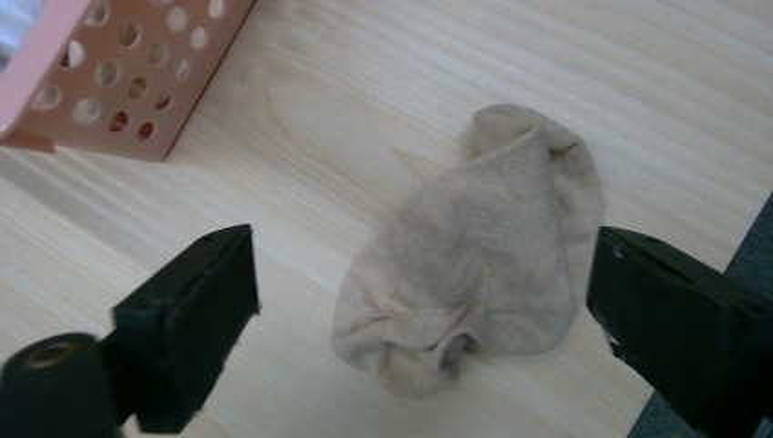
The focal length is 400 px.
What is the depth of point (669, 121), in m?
0.166
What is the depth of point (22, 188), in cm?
19.6
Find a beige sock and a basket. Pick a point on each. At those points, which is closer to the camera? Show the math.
Beige sock: pixel (473, 271), depth: about 16.3 cm
Basket: pixel (108, 72), depth: about 13.2 cm
Comparison: 13.2 < 16.3
Closer to the camera: basket
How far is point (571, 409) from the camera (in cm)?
16.8
